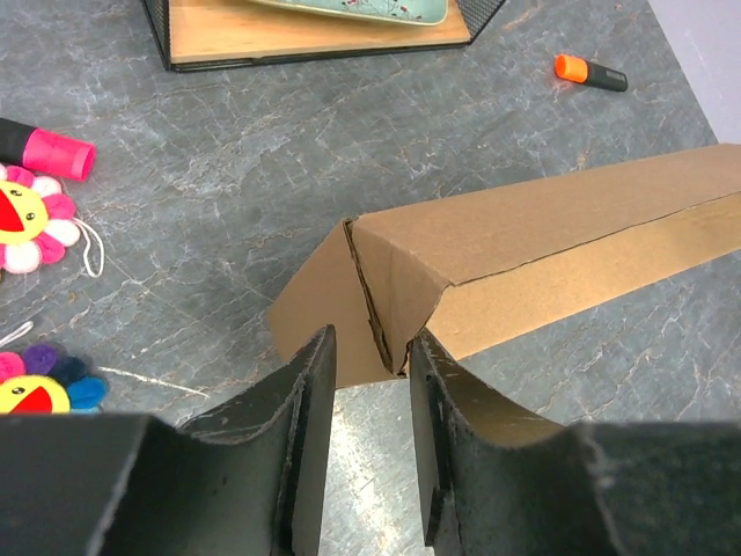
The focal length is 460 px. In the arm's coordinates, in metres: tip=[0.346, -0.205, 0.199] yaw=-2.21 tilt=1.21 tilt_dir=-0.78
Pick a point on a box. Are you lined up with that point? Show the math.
Box: at (484, 266)
Where the gripper would land if lowered straight down: (278, 382)
Error right in the picture ≈ 0.027 m
Error up in the picture ≈ 0.019 m
Picture right, in the arm's axes = (cos(yaw), sin(yaw)) = (cos(-2.21), sin(-2.21)) = (-0.597, -0.803)
Picture up, in the arm's axes = (-sin(yaw), cos(yaw)) = (0.803, -0.597)
Move = error right × picture right + error up × picture up = 0.027 × (-0.597, -0.803) + 0.019 × (0.803, -0.597) = (-0.001, -0.033) m
New position = tip + move = (0.346, -0.205) + (-0.001, -0.033) = (0.345, -0.238) m
Distance to move = √((-0.001)² + (-0.033)²) = 0.033 m
Lined up (within 0.02 m)? 0.033 ≥ 0.02, so no
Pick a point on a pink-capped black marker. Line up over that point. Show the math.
Pink-capped black marker: at (31, 147)
Where the gripper would land if lowered straight down: (278, 382)
Error right in the picture ≈ -0.165 m
Error up in the picture ≈ 0.134 m
Picture right, in the arm's axes = (cos(yaw), sin(yaw)) = (cos(-2.21), sin(-2.21)) = (-0.597, -0.803)
Picture up, in the arm's axes = (-sin(yaw), cos(yaw)) = (0.803, -0.597)
Move = error right × picture right + error up × picture up = -0.165 × (-0.597, -0.803) + 0.134 × (0.803, -0.597) = (0.206, 0.052) m
New position = tip + move = (0.346, -0.205) + (0.206, 0.052) = (0.552, -0.153) m
Distance to move = √(0.206² + 0.052²) = 0.212 m
Lined up to begin with (within 0.02 m)? 0.212 ≥ 0.02, so no
